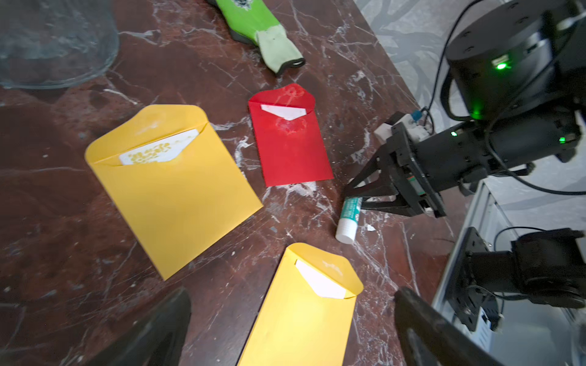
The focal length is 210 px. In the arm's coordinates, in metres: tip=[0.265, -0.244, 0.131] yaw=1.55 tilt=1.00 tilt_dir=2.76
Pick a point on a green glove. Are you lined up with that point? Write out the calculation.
Green glove: at (262, 28)
Where the gripper would land if it went straight down: (229, 291)
Offset right in the image ≈ 0.003 m
Offset up in the image ≈ 0.347 m
Image right, in the arm's axes = (cos(yaw), sin(yaw)) = (cos(1.55), sin(1.55)) = (0.021, 1.000)
Image up, in the arm's axes = (-sin(yaw), cos(yaw)) = (-1.000, 0.021)
Move = offset right × image right + offset up × image up = 0.003 × (0.021, 1.000) + 0.347 × (-1.000, 0.021) = (-0.347, 0.010) m
Goal = tip + move = (0.265, -0.244) + (-0.347, 0.010) = (-0.082, -0.234) m
Length of the move = √((-0.347)² + 0.010²) = 0.347 m
Lined up (within 0.02 m)? 0.347 ≥ 0.02, so no
